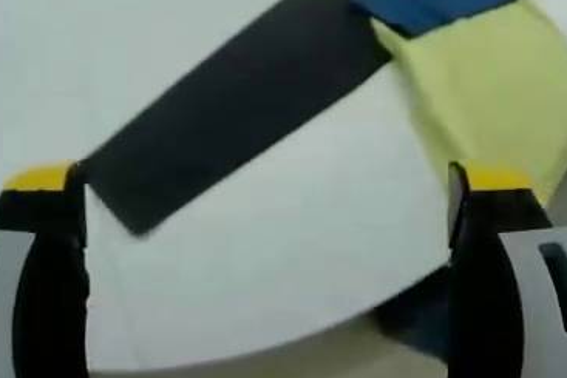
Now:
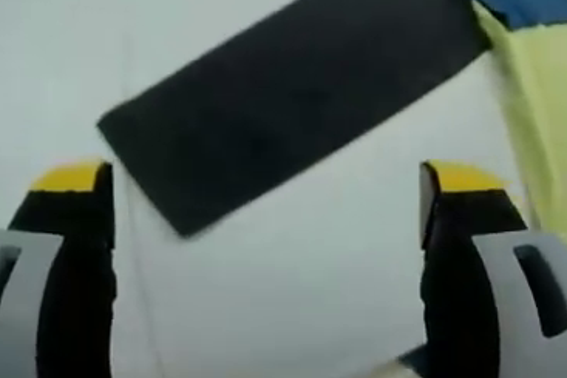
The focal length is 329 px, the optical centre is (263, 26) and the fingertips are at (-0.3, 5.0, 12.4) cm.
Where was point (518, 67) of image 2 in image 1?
[417, 72]
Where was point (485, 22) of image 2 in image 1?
[383, 37]
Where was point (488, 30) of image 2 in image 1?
[386, 43]
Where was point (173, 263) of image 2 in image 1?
[134, 258]
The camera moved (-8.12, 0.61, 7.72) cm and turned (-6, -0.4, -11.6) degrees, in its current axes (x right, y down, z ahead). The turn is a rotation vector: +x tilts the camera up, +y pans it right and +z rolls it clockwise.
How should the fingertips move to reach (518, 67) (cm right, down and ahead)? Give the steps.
Same point in image 1: (417, 72)
Lens distortion: too large to triangulate
Depth by eye ≈ 23.0 cm
Right of the camera ≈ 23.1 cm
Down from the camera ≈ 3.7 cm
Offset = (right, down, depth) − fingertips = (23.1, 3.7, 23.0) − (-0.3, 5.0, 12.4) = (23.4, -1.3, 10.6) cm
Between the fingers? no
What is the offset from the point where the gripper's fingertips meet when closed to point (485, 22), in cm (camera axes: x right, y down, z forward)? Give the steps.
Same point in image 1: (383, 37)
Lens distortion: too large to triangulate
Depth by eye ≈ 26.3 cm
Right of the camera ≈ 21.3 cm
Down from the camera ≈ -0.4 cm
Offset = (right, down, depth) − fingertips = (21.3, -0.4, 26.3) − (-0.3, 5.0, 12.4) = (21.6, -5.4, 13.9) cm
Between the fingers? no
